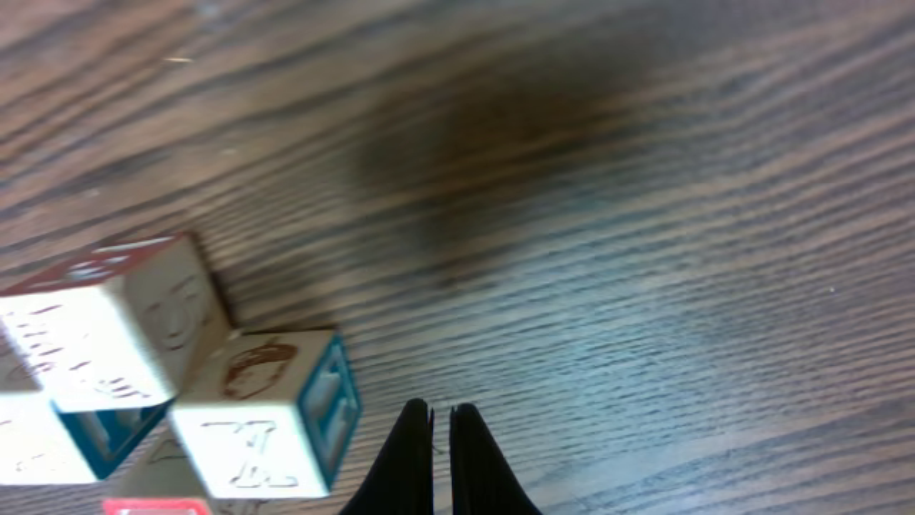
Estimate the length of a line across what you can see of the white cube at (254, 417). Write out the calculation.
Physical size ≈ 4.6 cm
Endpoints: (174, 423), (361, 411)
Size in the image = sqrt((361 - 174)^2 + (423 - 411)^2) = 187 px
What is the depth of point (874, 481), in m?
0.126
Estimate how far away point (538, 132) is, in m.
0.099
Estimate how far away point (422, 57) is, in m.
0.096
